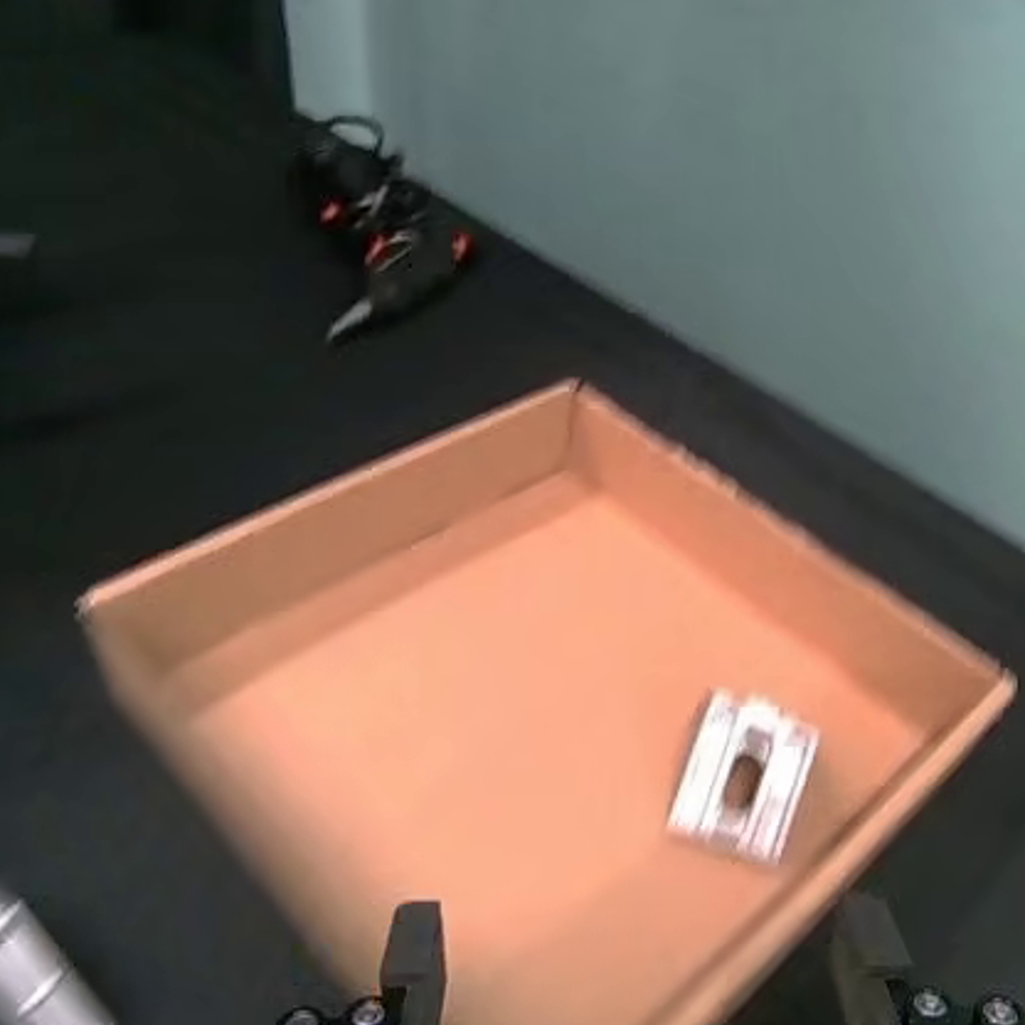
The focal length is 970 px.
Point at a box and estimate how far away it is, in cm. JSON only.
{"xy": [429, 676], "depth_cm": 32.3}
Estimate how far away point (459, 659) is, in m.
0.33
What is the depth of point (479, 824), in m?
0.29
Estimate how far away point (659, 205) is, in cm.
83.1
